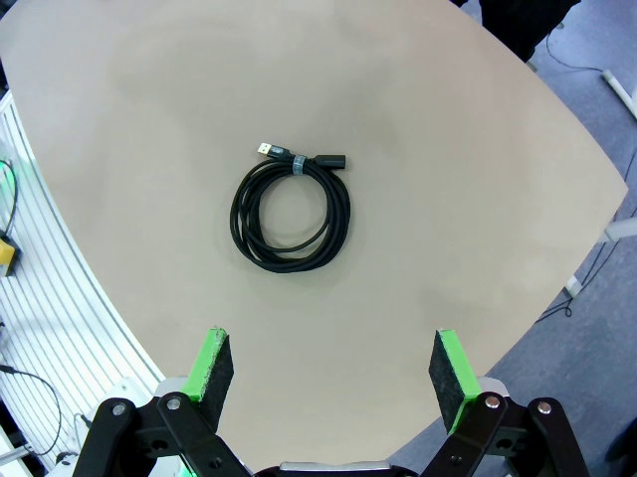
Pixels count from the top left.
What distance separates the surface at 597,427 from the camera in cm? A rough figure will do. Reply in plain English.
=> That's 111 cm.
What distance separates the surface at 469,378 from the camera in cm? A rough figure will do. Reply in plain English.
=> That's 10 cm.
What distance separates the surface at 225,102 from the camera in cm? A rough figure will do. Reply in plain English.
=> That's 41 cm.
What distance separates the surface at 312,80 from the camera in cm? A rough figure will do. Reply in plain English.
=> That's 40 cm.
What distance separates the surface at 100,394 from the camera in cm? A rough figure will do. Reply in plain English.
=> That's 54 cm.
